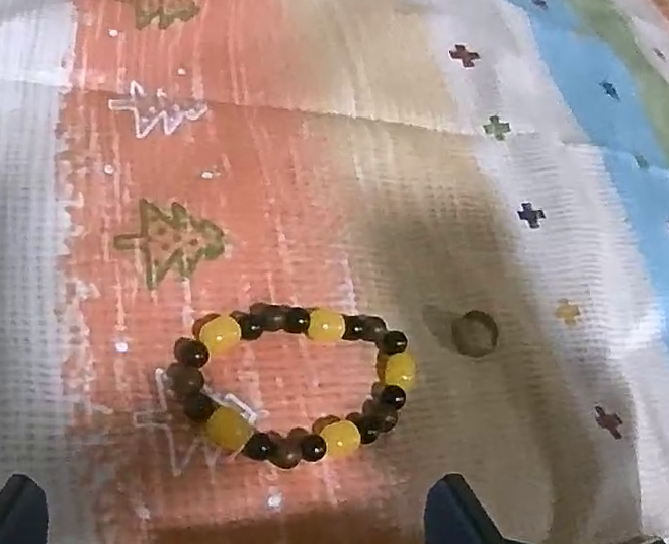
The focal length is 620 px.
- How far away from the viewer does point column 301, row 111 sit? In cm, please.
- About 28.9 cm.
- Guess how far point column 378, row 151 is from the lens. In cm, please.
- About 29.6 cm.
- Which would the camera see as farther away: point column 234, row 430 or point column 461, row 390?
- Point column 461, row 390.
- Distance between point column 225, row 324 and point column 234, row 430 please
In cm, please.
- About 3.8 cm.
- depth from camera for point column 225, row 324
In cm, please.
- About 21.4 cm.
